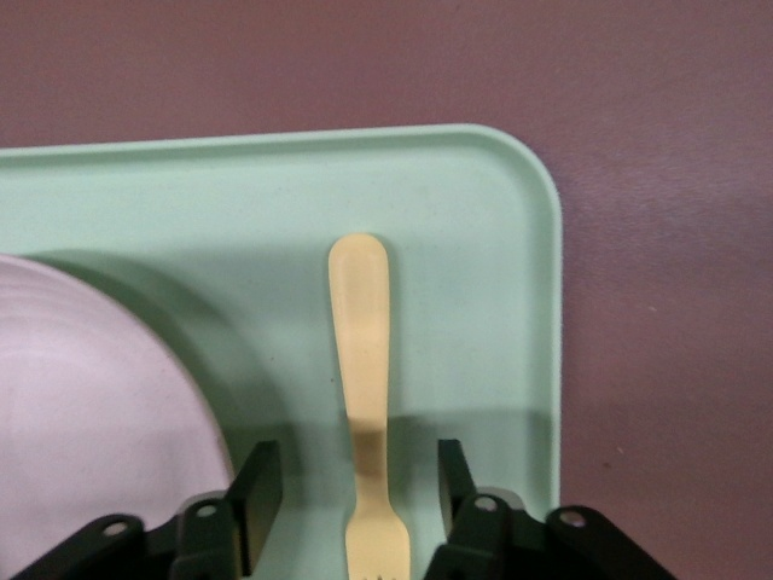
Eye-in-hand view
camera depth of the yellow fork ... 0.182 meters
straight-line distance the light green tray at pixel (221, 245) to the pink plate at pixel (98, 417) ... 0.089 meters
